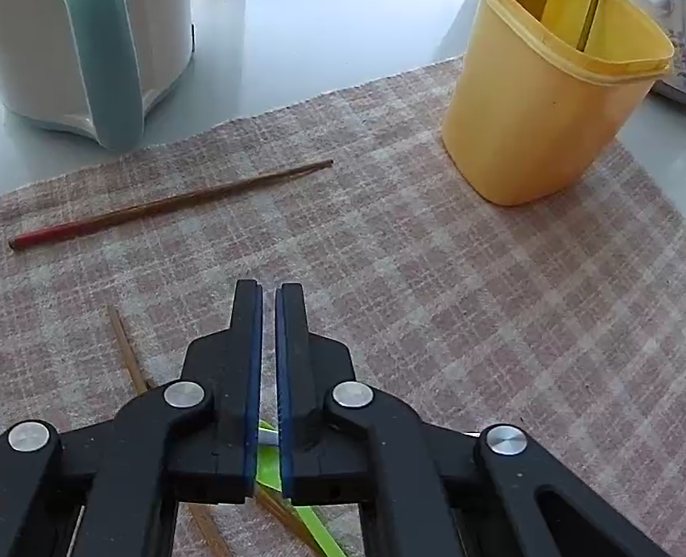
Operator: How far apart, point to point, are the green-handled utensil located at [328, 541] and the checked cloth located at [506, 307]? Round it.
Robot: The distance is about 7 inches.
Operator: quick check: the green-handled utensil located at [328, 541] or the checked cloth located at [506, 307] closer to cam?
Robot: The green-handled utensil is closer to the camera.
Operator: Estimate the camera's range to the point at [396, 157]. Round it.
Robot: That's 14 inches.
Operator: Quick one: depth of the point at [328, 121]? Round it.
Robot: The point at [328, 121] sits about 14 inches away.
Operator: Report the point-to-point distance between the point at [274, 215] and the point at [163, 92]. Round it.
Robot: Close to 5 inches.
